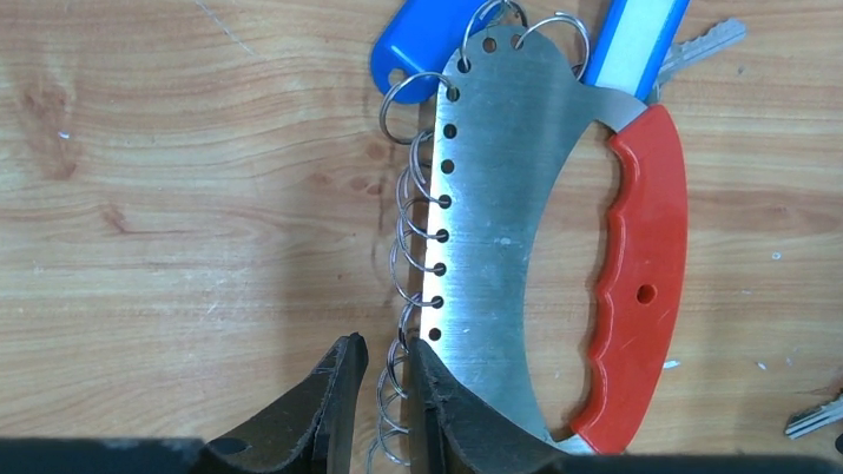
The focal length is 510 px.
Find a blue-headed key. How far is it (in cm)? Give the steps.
Pixel: (627, 41)
Edge pixels: (602, 28), (666, 53)
Size in the image = √((666 − 602)² + (53 − 28)²) = 69 px
Physical size ≈ 2.1 cm
Depth = focal length × physical size / size in the image = 510 × 2.1 / 69 = 15.5 cm
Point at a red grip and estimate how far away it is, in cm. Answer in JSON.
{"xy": [638, 289], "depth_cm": 16.5}
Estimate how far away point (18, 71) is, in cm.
13.7
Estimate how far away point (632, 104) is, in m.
0.154
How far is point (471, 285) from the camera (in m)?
0.156
